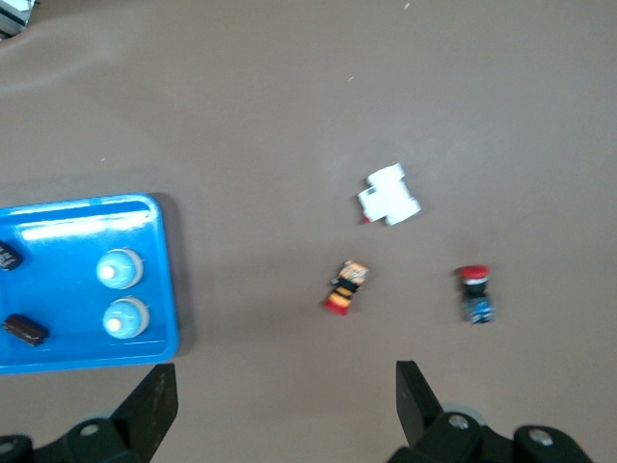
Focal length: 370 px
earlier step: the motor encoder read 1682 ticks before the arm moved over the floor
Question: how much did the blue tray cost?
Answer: can't tell from the photo

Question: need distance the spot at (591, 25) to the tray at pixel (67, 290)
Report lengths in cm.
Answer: 88

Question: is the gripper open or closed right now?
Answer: it's open, with the two black fingers spread well apart.

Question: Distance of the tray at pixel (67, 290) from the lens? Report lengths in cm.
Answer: 61

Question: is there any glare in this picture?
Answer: yes, there's a bright reflection along the top edge of the tray.

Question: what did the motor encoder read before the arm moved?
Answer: it read 1682 ticks.

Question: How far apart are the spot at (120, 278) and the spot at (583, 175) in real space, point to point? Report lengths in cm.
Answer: 69

